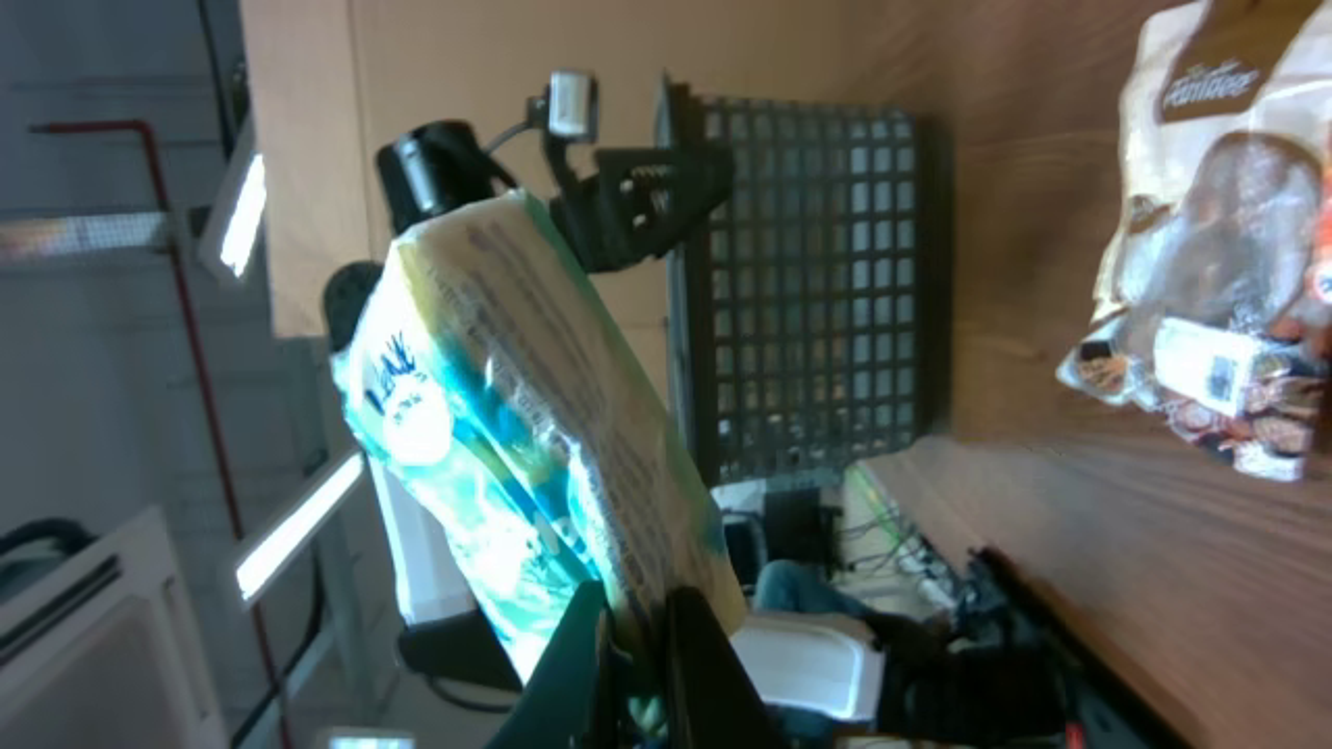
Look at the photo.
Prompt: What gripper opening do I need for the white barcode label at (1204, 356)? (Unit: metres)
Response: 0.047 metres.

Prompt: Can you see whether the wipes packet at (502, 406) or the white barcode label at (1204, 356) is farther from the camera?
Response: The white barcode label.

